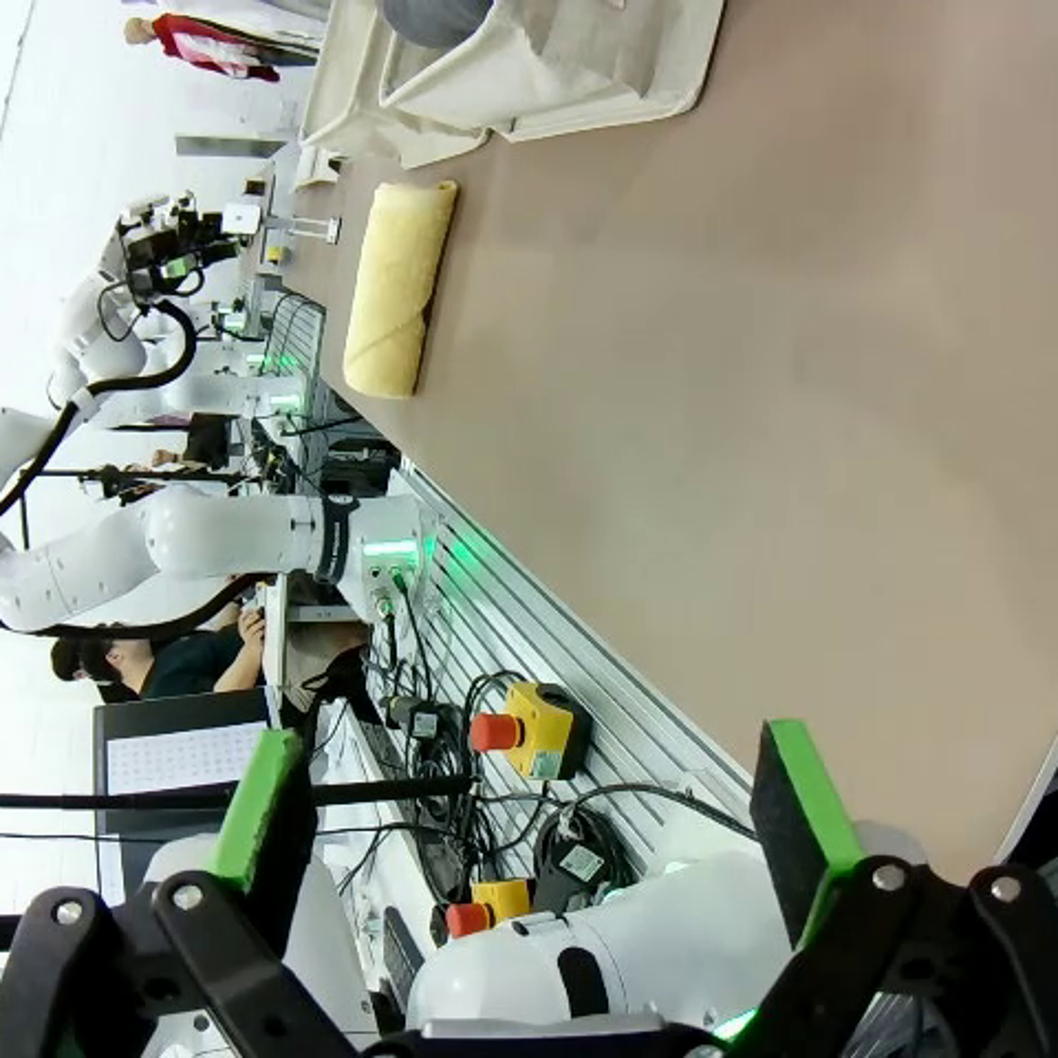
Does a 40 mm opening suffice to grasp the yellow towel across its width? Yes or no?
No.
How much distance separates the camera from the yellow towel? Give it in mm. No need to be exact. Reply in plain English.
From the viewpoint of this photo, the yellow towel is 706 mm away.
